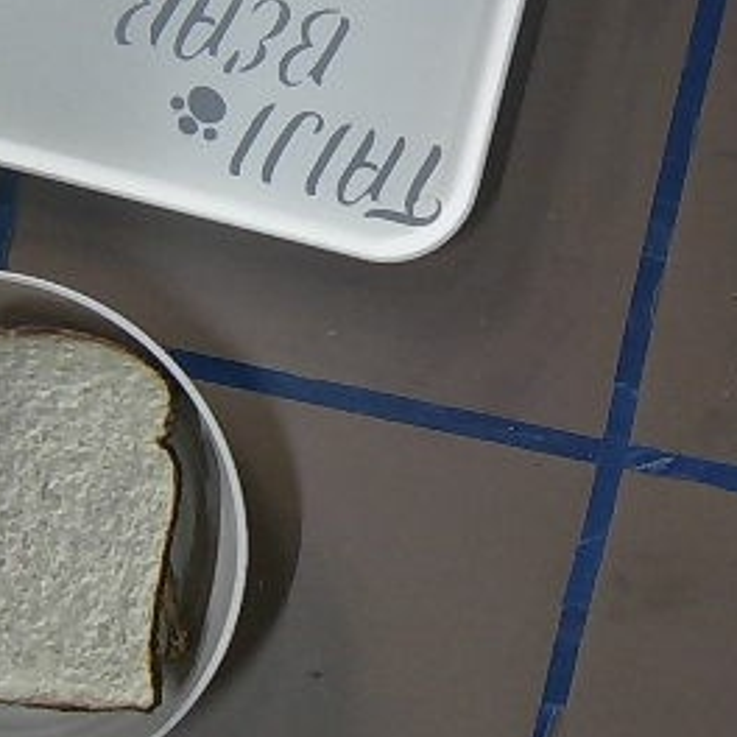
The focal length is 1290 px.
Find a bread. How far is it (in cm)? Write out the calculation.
Location: (29, 478)
Opposite edges: (4, 699), (29, 331)
Size in the image = √((29 − 4)² + (699 − 331)²) = 369 px
True size ≈ 13.4 cm
Depth = focal length × true size ÷ size in the image = 1290 × 13.4 ÷ 369 = 46.8 cm
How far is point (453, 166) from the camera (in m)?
0.483
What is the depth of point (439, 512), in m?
0.499
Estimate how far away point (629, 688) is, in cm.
50.4
